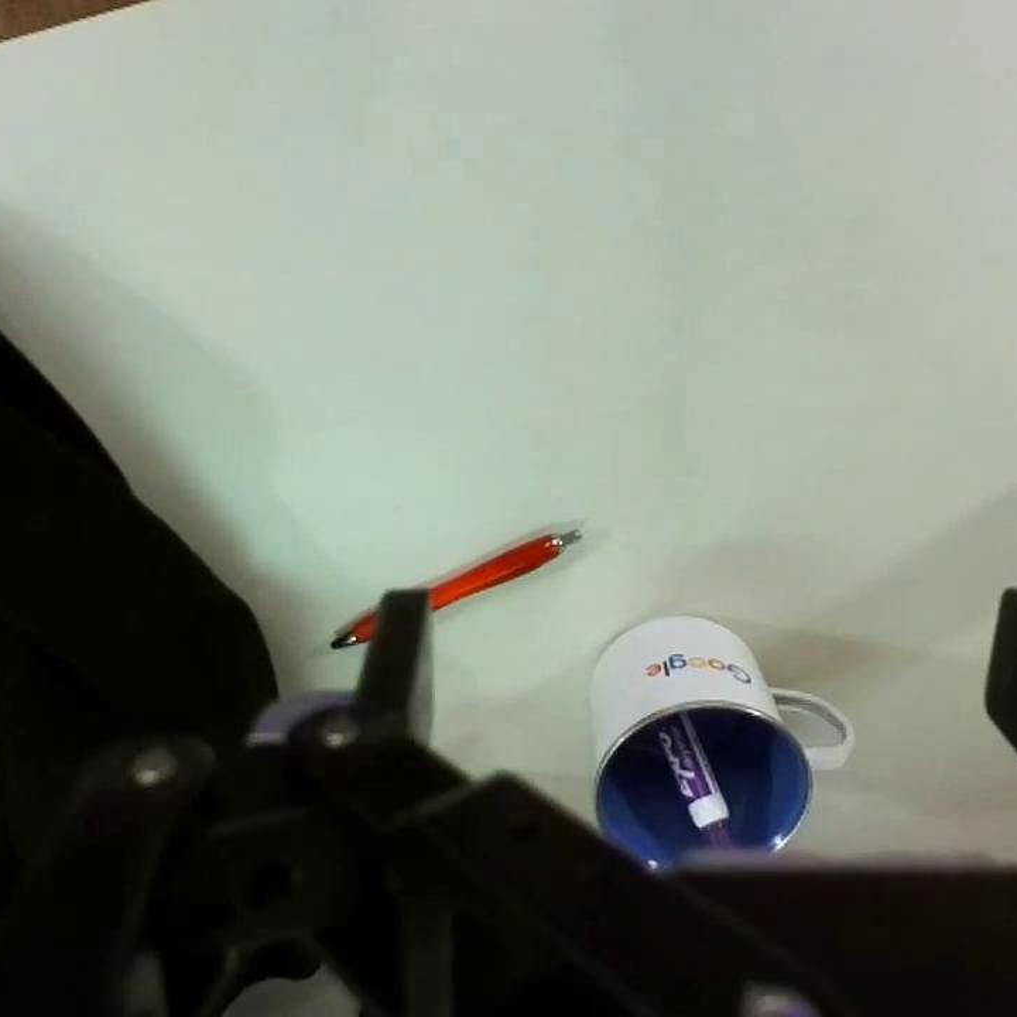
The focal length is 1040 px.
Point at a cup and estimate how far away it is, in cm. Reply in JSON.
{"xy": [654, 691], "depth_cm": 45.4}
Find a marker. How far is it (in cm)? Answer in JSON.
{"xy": [697, 773], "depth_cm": 49.3}
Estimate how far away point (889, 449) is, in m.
0.491
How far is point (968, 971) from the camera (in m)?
0.083
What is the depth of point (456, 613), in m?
0.522
